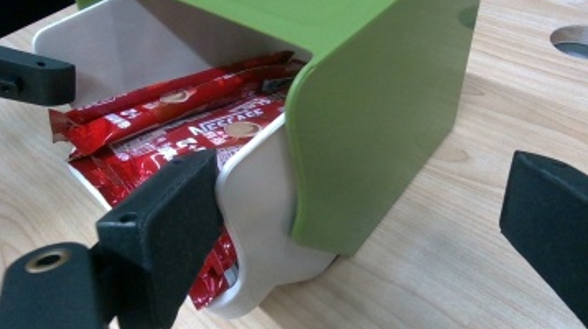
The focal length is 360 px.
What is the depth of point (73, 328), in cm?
4.5
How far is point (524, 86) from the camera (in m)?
0.267
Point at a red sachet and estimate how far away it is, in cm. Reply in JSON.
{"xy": [121, 125], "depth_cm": 16.7}
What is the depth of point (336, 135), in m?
0.123
